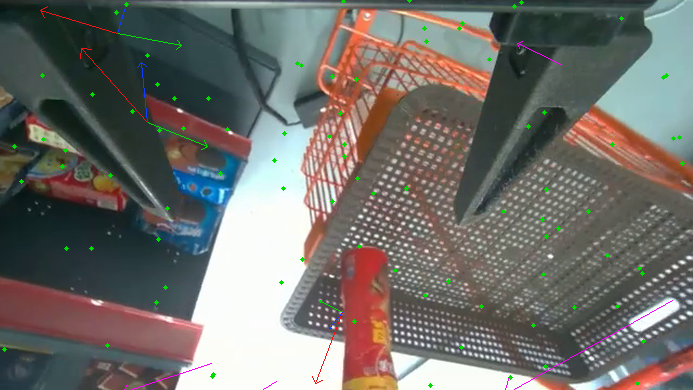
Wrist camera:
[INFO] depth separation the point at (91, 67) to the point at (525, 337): 43 cm.
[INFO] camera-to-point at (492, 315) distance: 51 cm.
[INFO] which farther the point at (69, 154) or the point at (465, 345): The point at (69, 154).
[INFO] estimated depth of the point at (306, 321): 39 cm.
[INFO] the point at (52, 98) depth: 8 cm.
